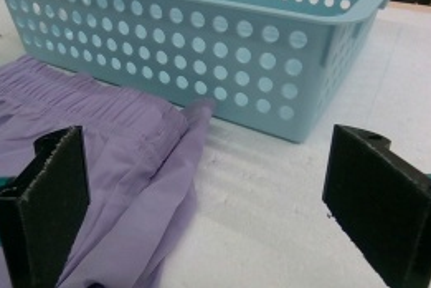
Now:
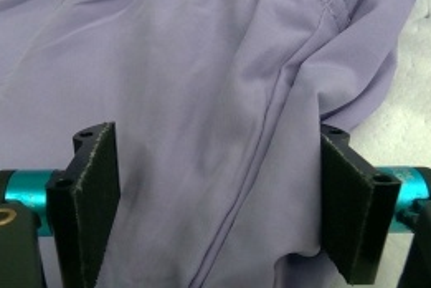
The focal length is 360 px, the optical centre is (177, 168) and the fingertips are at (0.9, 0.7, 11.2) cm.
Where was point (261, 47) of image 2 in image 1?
[101, 171]
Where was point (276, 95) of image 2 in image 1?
[111, 199]
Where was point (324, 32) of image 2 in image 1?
[142, 165]
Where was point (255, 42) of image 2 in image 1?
[98, 168]
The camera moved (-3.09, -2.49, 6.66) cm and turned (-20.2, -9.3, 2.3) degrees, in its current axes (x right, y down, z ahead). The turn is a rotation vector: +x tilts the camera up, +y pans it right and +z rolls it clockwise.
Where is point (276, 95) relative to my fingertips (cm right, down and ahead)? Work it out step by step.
Match in image 1: (111, 199)
Lens distortion: small
Without the rotation = (111, 199) rotated by (20.2, 9.3, -2.3) degrees = (168, 71)
Shift in x = 168 − 276 = -108 px
Pixels from centre = 168 − 177 = -9 px
Depth = (focal length × move right − pixels from centre × move ahead) ÷ shift = (360 × (-3.09) − (-9) × 6.66) ÷ (-108) = (-1112.4 − (-59.94)) ÷ (-108) = -1052.46 ÷ (-108) = 9.7 cm
Right of the camera = (x − centre x) × depth ÷ focal length = (276 − 177) × 9.7 ÷ 360 = 2.7 cm
Down from the camera = (y − centre y) × depth ÷ focal length = (95 − 168) × 9.7 ÷ 360 = -2.0 cm
Offset = (right, down, depth) − fingertips = (2.7, -2.0, 9.7) − (0.9, 0.7, 11.2) = (1.8, -2.7, -1.5) cm
Is that point where the fingertips would close? no
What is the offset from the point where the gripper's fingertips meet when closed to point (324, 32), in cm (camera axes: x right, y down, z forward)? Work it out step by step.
Match in image 1: (142, 165)
Lens distortion: small
Without the rotation = (142, 165) rotated by (20.2, 9.3, -2.3) degrees = (198, 32)
Shift in x = 198 − 324 = -126 px
Pixels from centre = 198 − 177 = 21 px
Depth = (focal length × move right − pixels from centre × move ahead) ÷ shift = (360 × (-3.09) − 21 × 6.66) ÷ (-126) = (-1112.4 − 139.86) ÷ (-126) = -1252.26 ÷ (-126) = 9.9 cm
Right of the camera = (x − centre x) × depth ÷ focal length = (324 − 177) × 9.9 ÷ 360 = 4.0 cm
Down from the camera = (y − centre y) × depth ÷ focal length = (32 − 168) × 9.9 ÷ 360 = -3.7 cm
Offset = (right, down, depth) − fingertips = (4.0, -3.7, 9.9) − (0.9, 0.7, 11.2) = (3.1, -4.4, -1.3) cm
Is that point where the fingertips would close? no
